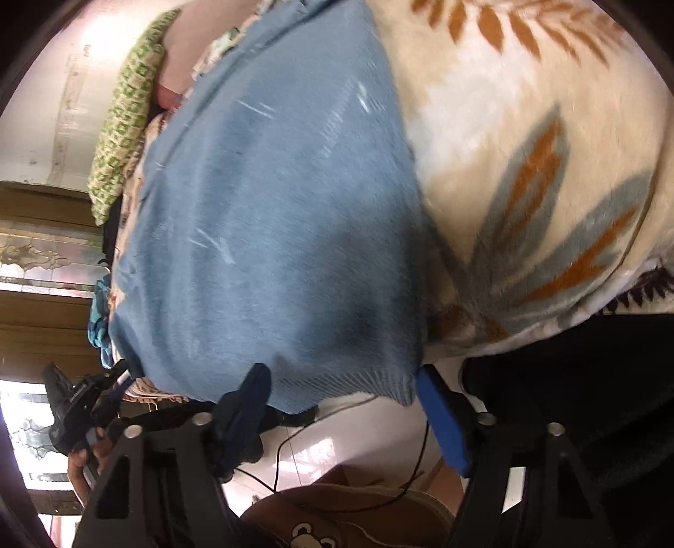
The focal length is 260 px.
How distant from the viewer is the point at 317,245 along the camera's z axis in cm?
9.9

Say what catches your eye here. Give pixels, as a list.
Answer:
- green patterned cloth (126, 113)
- brown slipper (346, 518)
- black cable (277, 463)

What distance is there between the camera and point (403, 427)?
525mm

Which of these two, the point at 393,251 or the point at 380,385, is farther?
the point at 380,385

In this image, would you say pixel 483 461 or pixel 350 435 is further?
pixel 350 435

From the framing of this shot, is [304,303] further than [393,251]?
Yes

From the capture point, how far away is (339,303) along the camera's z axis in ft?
0.329

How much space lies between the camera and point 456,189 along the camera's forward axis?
6.9 centimetres

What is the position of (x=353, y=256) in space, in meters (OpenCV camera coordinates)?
(0.004, -0.014, 0.093)

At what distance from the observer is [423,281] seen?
0.286 feet

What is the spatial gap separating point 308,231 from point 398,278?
40mm

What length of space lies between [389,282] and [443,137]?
5.2 centimetres

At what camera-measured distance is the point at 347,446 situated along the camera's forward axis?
1.969ft

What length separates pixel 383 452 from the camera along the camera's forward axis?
545 millimetres

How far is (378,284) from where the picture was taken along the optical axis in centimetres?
9.1

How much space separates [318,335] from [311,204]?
54 mm

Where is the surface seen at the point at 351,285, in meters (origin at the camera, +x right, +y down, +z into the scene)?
(0.004, -0.004, 0.096)

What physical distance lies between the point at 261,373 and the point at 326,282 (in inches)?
1.78
